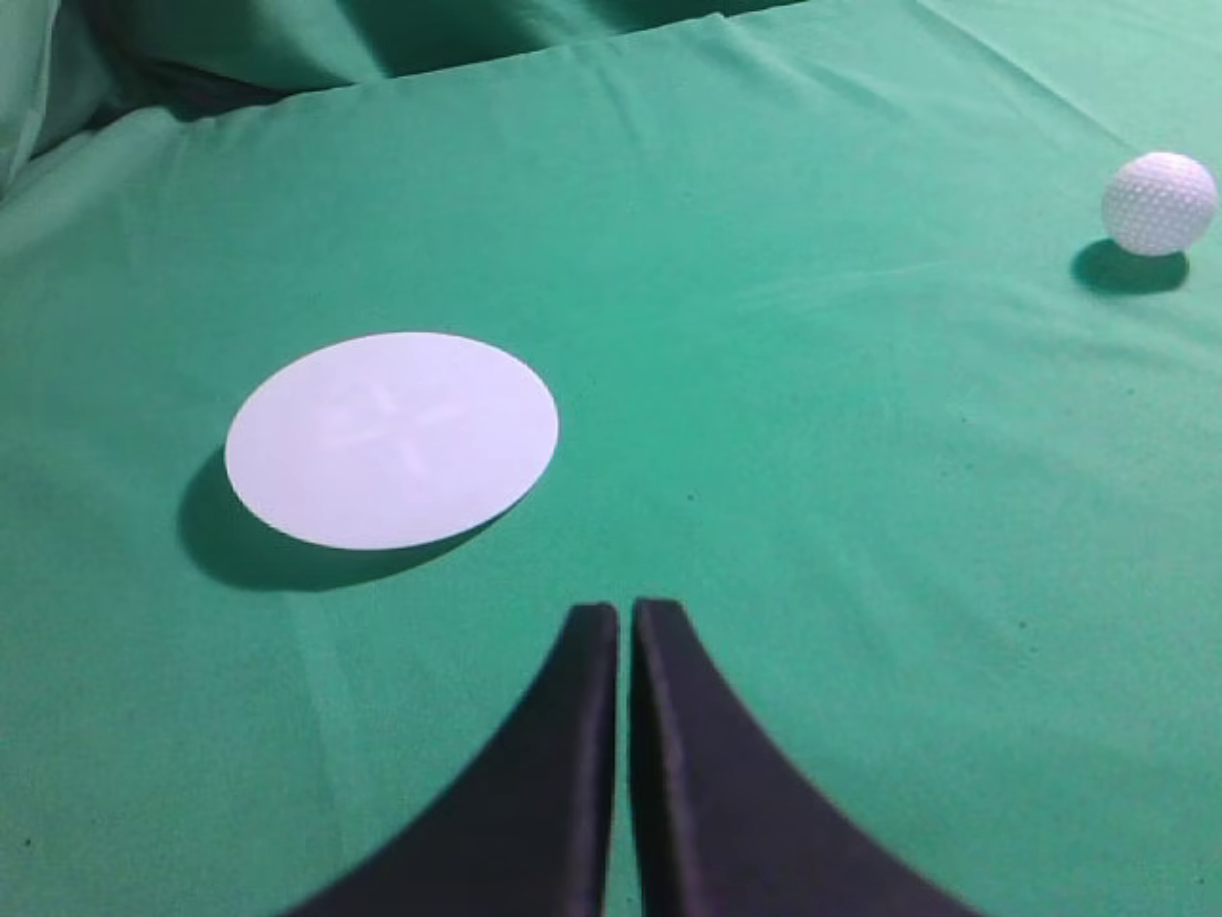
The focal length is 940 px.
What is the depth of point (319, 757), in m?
0.255
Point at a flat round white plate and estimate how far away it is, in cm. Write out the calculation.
Location: (392, 436)
Opposite edges: (226, 441), (556, 441)
Apparent span = 556 - 226 = 330 px
Actual span ≈ 11.9 cm
Depth = focal length × actual span / apparent span = 940 × 11.9 / 330 = 33.9 cm
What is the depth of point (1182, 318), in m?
0.353
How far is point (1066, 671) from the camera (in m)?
0.248
